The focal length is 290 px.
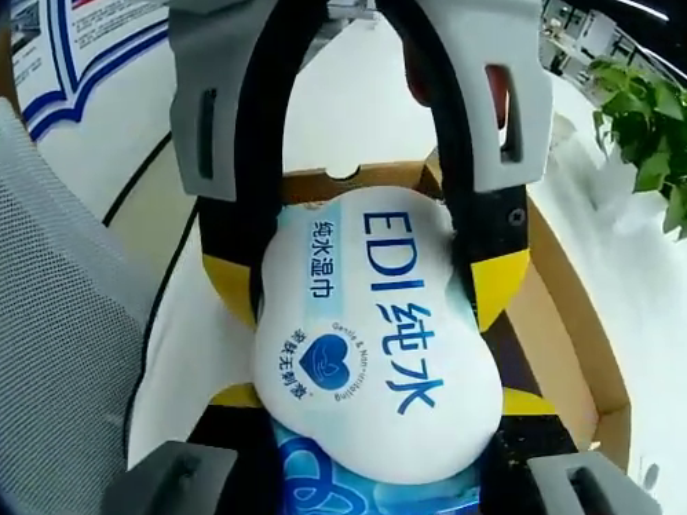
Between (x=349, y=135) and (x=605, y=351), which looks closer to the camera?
(x=605, y=351)

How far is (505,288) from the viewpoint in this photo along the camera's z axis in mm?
85

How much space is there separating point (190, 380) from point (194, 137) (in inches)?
8.55

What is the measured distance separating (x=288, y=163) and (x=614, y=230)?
0.562 m

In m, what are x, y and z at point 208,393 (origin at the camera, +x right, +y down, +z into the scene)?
(-0.117, 0.113, 0.208)

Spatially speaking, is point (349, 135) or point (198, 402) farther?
point (349, 135)

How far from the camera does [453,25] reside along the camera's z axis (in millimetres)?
45

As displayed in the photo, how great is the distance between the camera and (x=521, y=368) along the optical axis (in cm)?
15.4

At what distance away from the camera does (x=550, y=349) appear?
23.0cm

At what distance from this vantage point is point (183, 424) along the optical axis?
0.189 metres

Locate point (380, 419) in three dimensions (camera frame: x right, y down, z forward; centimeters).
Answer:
(0.9, 4.3, 6.8)

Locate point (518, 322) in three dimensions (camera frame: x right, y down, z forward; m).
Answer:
(0.171, 0.067, 0.246)

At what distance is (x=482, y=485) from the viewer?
0.060 meters

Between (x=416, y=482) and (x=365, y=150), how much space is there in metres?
0.393

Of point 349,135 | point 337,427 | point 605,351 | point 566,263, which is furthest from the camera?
point 349,135

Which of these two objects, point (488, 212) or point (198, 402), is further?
point (198, 402)

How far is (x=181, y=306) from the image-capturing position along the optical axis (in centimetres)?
24.8

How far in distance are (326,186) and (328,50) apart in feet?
2.189

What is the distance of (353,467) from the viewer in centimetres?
6.4

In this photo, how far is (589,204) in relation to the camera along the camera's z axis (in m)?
0.385

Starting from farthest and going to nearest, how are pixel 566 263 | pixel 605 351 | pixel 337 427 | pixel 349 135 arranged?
pixel 349 135
pixel 566 263
pixel 605 351
pixel 337 427

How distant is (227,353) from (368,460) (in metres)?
0.199

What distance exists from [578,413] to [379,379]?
27.1 centimetres
